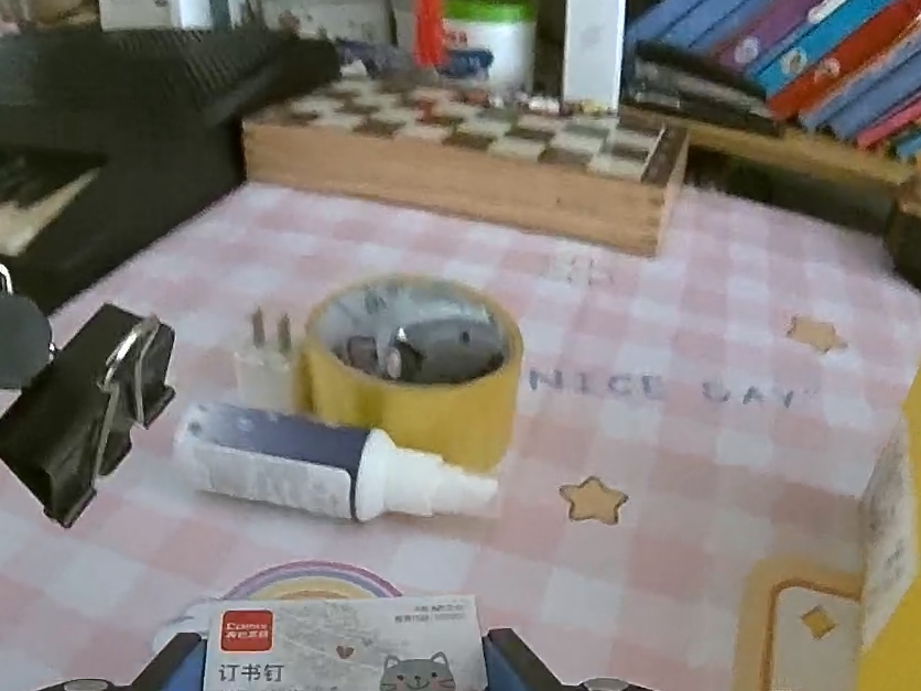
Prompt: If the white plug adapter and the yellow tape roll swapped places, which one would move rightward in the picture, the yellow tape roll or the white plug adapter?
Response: the white plug adapter

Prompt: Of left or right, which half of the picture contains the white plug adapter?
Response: left

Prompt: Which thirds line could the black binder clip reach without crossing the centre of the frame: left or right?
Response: left

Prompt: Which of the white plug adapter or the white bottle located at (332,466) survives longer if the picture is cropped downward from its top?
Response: the white bottle

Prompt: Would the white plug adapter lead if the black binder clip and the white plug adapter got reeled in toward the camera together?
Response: no

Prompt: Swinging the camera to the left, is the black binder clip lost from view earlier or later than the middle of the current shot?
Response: later

